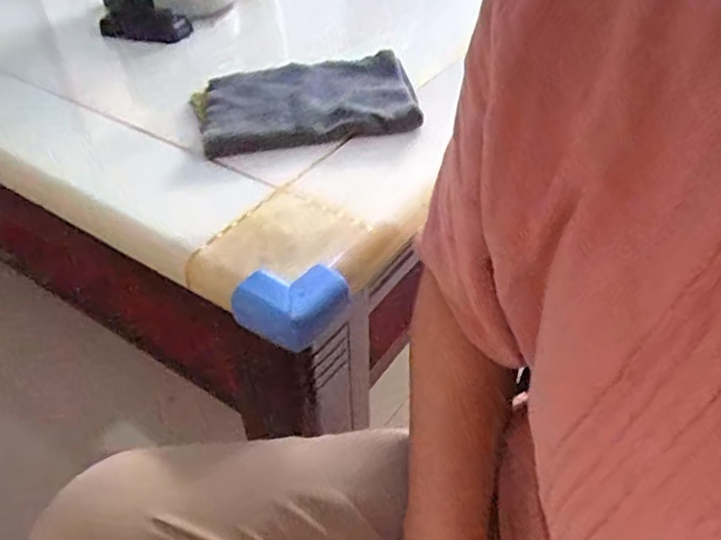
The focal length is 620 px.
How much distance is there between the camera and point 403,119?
1.933 feet

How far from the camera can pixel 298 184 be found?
0.534 m

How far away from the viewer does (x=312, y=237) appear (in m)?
0.484

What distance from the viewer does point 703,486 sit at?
20.6 centimetres

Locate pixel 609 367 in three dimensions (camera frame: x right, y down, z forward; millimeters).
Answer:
(92, 36, 231)

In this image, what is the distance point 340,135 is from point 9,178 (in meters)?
0.309

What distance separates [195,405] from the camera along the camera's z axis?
3.496ft

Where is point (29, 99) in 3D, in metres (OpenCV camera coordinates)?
(-0.373, -0.192, 0.699)

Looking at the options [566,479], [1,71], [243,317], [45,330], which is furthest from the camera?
[45,330]

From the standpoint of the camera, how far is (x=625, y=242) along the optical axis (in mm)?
214

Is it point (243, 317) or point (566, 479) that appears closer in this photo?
point (566, 479)

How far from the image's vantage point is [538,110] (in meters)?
0.221

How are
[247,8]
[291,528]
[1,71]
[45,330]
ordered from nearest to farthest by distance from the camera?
[291,528]
[1,71]
[247,8]
[45,330]

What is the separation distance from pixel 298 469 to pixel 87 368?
0.914 m

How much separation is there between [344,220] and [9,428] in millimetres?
1178

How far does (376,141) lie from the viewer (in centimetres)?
58.0

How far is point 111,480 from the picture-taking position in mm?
346

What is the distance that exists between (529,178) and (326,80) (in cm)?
45.7

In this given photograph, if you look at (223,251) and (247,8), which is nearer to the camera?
(223,251)

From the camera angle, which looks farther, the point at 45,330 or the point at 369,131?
the point at 45,330

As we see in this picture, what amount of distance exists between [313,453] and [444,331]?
4.61 inches

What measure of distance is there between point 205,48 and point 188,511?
0.673 metres

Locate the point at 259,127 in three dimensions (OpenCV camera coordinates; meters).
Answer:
(-0.095, -0.134, 0.586)
